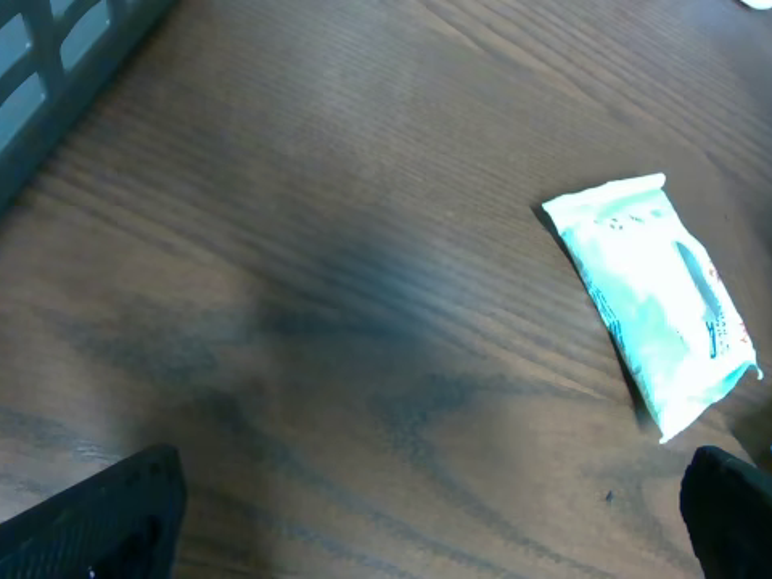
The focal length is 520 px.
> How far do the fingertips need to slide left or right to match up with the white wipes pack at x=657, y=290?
Right 10.7 cm
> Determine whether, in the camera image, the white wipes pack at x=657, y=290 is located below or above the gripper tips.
Above
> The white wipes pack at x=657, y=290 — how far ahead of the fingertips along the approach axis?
14.9 cm
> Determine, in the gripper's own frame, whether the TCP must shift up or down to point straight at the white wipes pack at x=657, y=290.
Down
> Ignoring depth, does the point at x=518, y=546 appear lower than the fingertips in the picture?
Yes
